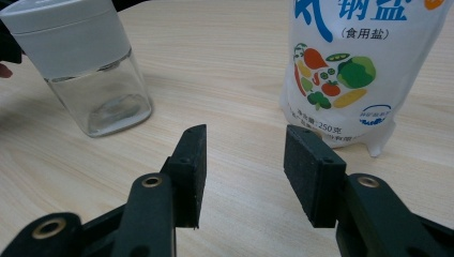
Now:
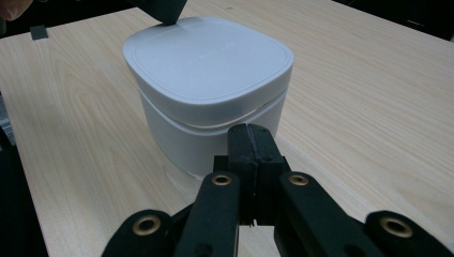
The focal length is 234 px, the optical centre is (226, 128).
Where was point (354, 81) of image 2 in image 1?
[220, 40]
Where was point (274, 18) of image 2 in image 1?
[154, 23]
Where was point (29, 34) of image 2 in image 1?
out of view
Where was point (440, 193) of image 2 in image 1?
[281, 78]
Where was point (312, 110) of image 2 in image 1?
[186, 66]
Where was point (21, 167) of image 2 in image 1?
out of view
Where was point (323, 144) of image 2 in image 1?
[196, 81]
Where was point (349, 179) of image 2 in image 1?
[216, 94]
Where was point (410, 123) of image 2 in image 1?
[261, 49]
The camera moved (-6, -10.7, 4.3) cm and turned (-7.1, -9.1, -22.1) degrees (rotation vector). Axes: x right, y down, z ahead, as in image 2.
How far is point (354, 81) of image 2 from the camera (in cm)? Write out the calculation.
Match in image 1: (220, 40)
Lens distortion: small
With the camera's turn undone = (220, 40) rotated by (7.1, 9.1, 22.1) degrees = (299, 16)
Disparity in y = 16 - 81 = -65 px
Pixels from centre = 16 - 128 = -112 px
Depth = (focal length · move down - pixels from centre · move ahead) / disparity = (234 · (-10.7) - (-112) · 4.3) / (-65) = (-2503.8 - (-481.6)) / (-65) = -2022.2 / (-65) = 31.1 cm
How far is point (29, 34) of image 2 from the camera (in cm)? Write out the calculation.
Match in image 1: out of view, so can't triangulate
Estimated depth ≈ 36.1 cm
